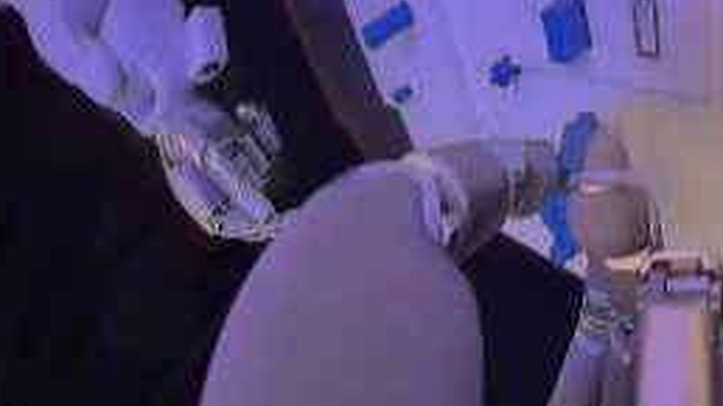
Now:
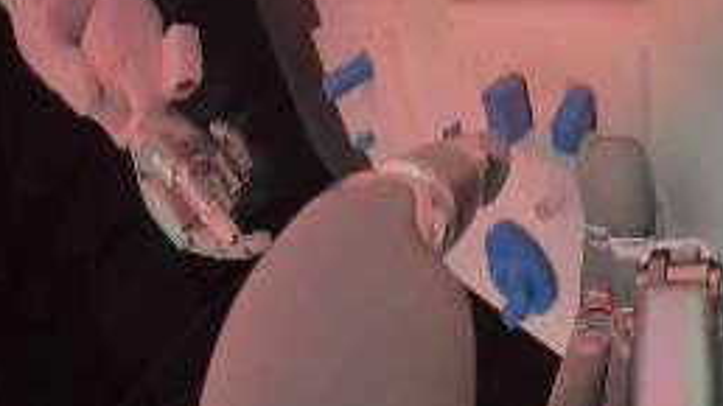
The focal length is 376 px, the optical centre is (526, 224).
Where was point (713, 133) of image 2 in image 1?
out of view
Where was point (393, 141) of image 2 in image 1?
[434, 89]
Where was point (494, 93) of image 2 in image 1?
[550, 14]
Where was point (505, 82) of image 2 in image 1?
[562, 3]
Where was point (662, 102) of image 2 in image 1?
out of view
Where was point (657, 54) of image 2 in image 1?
out of view
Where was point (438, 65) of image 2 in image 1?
out of view
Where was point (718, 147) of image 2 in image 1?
out of view
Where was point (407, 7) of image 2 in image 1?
out of view
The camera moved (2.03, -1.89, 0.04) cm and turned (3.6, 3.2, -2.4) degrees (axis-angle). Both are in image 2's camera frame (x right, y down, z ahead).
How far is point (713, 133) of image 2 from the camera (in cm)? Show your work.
Match in image 1: out of view, so can't triangulate
Depth ≈ 12.1 cm
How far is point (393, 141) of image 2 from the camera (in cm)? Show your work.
Match in image 1: (434, 89)
Lens distortion: too large to triangulate
Depth ≈ 29.3 cm
